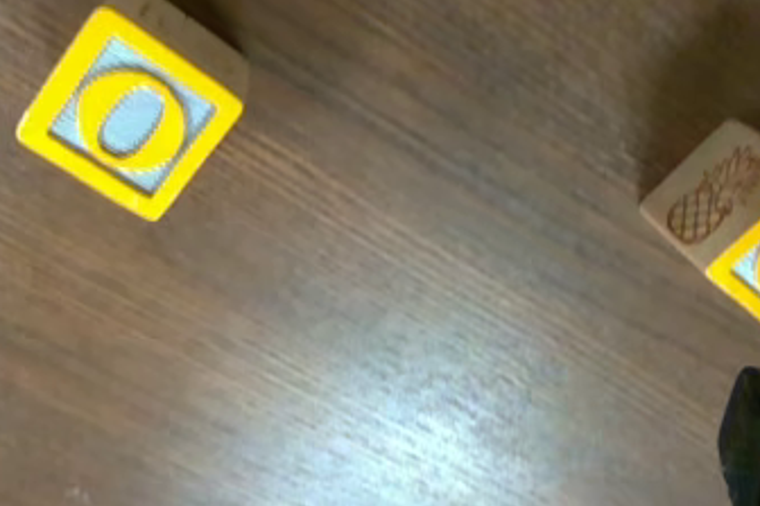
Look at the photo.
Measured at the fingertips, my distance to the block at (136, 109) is 0.064 meters.
